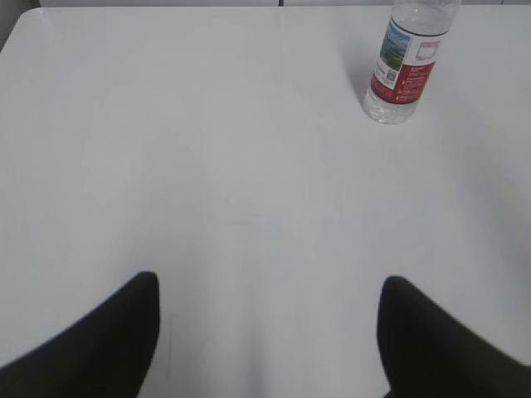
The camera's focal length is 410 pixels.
Does a rightward nudge carry the bottle located at (x=419, y=24) toward the centre or away from the centre of the image?

Away from the centre

When laying out callouts, which side of the bottle located at (x=419, y=24), right or left, is nearer the gripper?

Left

